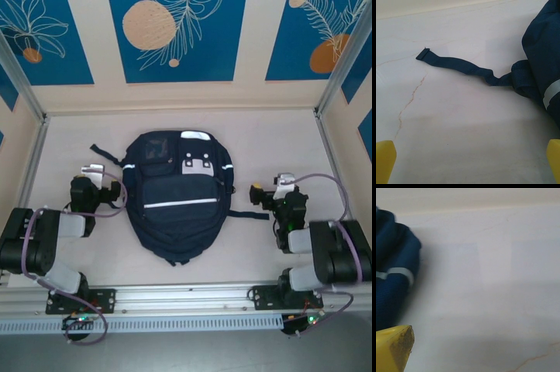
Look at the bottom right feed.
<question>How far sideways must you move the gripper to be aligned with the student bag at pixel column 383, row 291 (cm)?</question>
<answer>11.6 cm left</answer>
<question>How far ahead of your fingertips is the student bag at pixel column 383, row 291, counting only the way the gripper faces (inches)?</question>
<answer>2.8 in</answer>
